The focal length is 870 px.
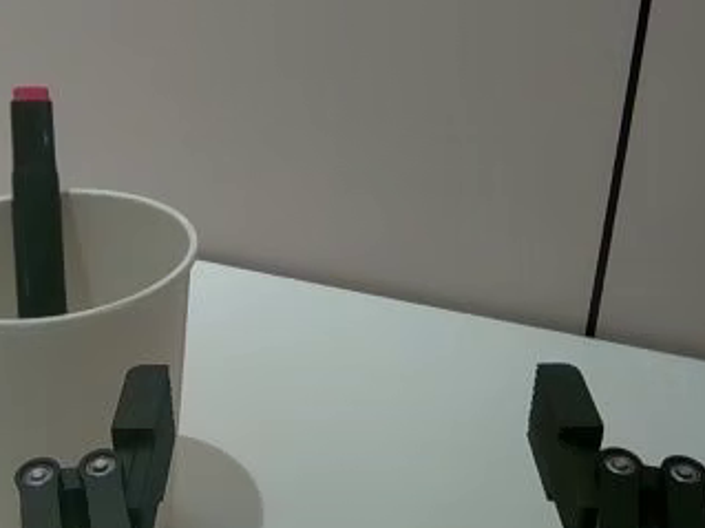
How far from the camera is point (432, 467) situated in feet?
1.138

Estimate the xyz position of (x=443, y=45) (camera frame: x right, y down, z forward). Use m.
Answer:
(0.042, -0.102, 0.403)

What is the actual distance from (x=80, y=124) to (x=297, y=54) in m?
0.144

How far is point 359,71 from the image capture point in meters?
0.422

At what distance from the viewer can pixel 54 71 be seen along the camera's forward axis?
476 millimetres

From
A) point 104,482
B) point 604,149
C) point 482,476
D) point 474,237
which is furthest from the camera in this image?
point 474,237

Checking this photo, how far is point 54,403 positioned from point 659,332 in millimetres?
308

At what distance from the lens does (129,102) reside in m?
0.470

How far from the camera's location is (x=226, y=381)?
0.395 meters

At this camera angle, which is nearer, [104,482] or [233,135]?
[104,482]

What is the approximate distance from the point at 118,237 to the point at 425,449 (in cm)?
15.3

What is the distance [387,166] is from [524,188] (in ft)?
0.225

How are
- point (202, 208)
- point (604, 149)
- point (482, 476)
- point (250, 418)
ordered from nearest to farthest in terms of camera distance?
point (482, 476) → point (250, 418) → point (604, 149) → point (202, 208)

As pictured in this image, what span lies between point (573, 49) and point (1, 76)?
32.0cm

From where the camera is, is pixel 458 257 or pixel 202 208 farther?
pixel 202 208

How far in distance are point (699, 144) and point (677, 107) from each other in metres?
0.020

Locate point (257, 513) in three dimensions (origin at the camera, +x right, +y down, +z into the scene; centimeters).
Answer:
(-3.5, 9.0, 31.9)

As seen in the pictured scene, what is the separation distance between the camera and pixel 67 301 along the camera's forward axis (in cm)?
29.3

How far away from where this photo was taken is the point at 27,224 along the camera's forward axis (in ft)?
0.887

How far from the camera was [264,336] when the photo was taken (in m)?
0.430

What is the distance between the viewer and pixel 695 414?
38.5 centimetres

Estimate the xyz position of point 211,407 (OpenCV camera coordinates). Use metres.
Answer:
(-0.062, 0.062, 0.378)

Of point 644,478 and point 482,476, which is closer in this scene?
point 644,478
